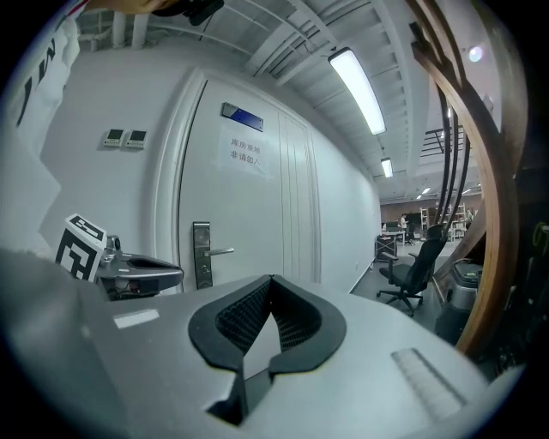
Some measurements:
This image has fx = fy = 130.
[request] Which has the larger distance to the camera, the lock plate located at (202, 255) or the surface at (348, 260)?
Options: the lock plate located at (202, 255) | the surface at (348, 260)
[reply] the surface at (348, 260)
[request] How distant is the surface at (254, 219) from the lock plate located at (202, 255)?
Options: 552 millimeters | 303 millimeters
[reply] 303 millimeters
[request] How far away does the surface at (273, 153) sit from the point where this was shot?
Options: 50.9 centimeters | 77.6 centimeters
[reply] 77.6 centimeters
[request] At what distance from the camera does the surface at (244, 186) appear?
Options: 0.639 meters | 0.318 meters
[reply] 0.639 meters
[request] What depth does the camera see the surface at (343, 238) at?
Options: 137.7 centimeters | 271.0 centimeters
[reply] 137.7 centimeters
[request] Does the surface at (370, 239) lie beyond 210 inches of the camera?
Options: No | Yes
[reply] No
